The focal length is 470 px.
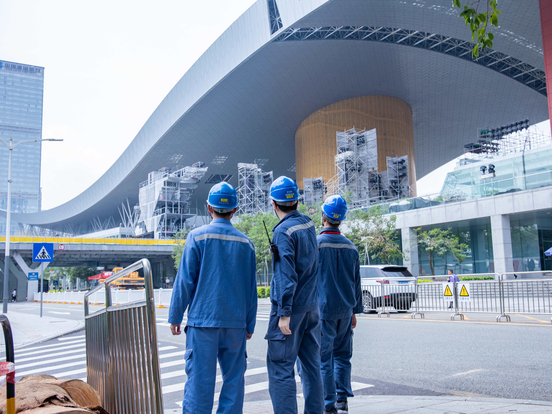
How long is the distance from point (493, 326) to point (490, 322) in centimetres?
93

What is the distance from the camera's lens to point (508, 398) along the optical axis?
501 cm

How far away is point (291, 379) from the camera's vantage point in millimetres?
3753

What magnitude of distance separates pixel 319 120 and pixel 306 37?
1641 cm

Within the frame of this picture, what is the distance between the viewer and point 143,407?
119 inches

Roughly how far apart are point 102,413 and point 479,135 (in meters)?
60.8

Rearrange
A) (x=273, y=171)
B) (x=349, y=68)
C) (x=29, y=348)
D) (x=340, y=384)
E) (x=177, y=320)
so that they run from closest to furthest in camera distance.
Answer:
1. (x=177, y=320)
2. (x=340, y=384)
3. (x=29, y=348)
4. (x=349, y=68)
5. (x=273, y=171)

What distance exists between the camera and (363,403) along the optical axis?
490 centimetres

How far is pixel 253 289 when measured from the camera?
4.03 metres

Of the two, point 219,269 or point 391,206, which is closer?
point 219,269

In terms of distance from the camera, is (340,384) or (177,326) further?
(340,384)

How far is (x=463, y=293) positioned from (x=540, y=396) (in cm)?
946

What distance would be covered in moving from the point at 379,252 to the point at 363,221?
98.8 inches

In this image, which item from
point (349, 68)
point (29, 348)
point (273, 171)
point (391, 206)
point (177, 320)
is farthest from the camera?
point (273, 171)

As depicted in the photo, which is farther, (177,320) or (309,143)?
(309,143)

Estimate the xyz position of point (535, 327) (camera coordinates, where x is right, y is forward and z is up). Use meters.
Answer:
(5.88, 10.69, -2.73)

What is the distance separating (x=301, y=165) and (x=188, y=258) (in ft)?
193

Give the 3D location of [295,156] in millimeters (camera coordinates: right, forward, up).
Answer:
(2862, 70097, 7495)

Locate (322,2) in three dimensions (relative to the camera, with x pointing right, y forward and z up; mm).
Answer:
(3687, 37586, 16230)

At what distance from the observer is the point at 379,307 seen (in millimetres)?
16368

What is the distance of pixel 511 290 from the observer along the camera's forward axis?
13178 millimetres

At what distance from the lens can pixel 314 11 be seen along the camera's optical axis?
3840 cm

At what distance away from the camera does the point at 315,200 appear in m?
57.9
